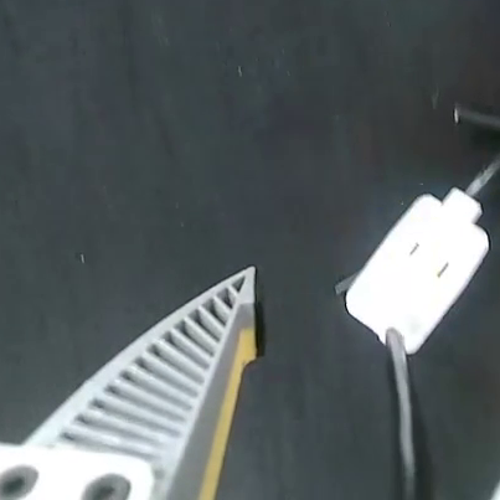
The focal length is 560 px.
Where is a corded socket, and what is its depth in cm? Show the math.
Location: (434, 254)
Endpoints: (372, 331), (473, 198)
Size in pixels = sqrt((473 - 372)^2 + (331 - 198)^2) = 167 px
Actual size: about 5.9 cm
Depth = focal length * actual size / size in pixels = 560 * 5.9 / 167 = 19.8 cm
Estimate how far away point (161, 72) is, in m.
0.233
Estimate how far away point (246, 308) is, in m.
0.113
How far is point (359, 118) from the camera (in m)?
0.221
